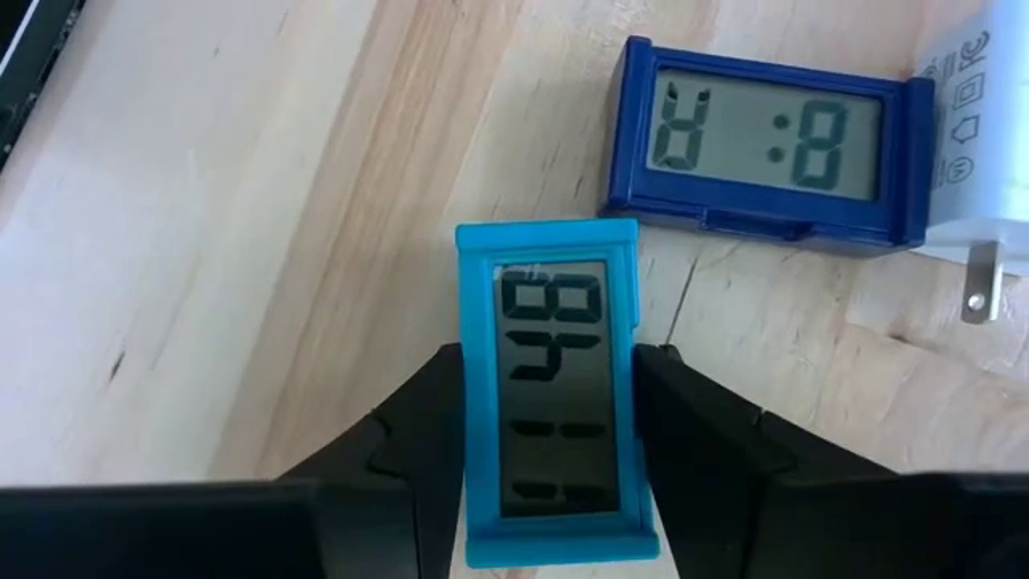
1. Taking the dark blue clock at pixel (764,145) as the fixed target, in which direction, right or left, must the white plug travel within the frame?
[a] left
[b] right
a
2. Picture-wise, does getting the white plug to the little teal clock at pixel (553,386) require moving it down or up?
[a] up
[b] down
b
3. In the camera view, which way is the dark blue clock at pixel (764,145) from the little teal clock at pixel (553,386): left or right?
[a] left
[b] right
b
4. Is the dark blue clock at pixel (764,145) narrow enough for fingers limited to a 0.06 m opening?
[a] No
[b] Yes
b
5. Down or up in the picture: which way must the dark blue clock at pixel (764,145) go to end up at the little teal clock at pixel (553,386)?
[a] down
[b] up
a
